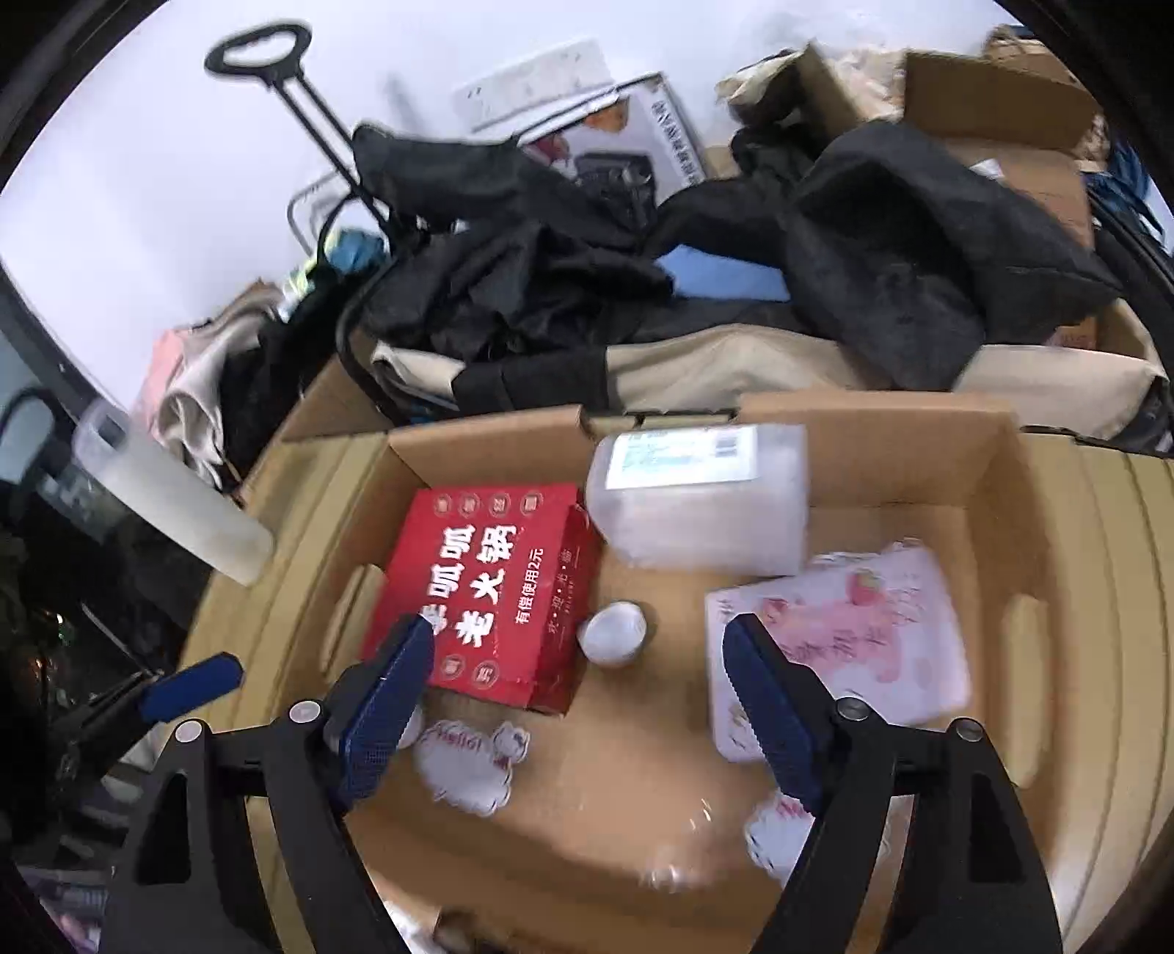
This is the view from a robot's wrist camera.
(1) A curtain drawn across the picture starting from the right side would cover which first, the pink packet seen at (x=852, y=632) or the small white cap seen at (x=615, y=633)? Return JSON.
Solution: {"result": "the pink packet"}
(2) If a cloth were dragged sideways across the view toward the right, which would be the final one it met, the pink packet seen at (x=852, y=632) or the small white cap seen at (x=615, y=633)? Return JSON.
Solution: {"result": "the pink packet"}
